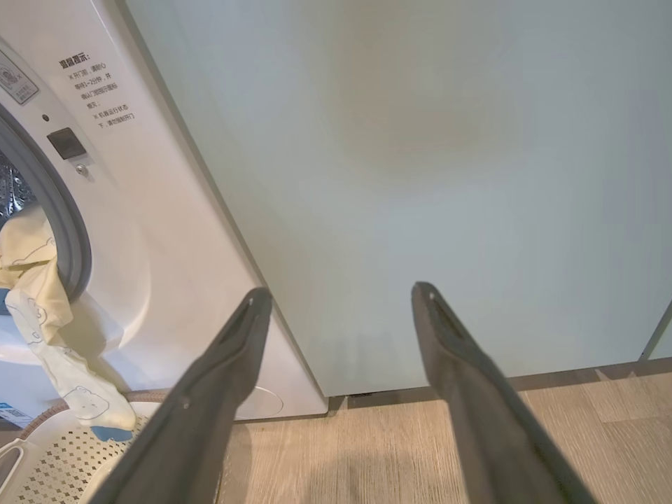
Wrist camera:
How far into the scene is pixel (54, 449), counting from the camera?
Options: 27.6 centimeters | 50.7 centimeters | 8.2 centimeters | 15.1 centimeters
50.7 centimeters
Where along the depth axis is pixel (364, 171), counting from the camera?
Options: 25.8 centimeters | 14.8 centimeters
25.8 centimeters
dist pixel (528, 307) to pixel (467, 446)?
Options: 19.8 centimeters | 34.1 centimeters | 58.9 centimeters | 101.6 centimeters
34.1 centimeters
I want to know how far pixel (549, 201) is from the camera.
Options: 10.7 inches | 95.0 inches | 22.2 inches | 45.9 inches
10.7 inches
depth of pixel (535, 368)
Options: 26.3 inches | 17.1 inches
17.1 inches
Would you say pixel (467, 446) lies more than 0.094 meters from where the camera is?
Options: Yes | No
No
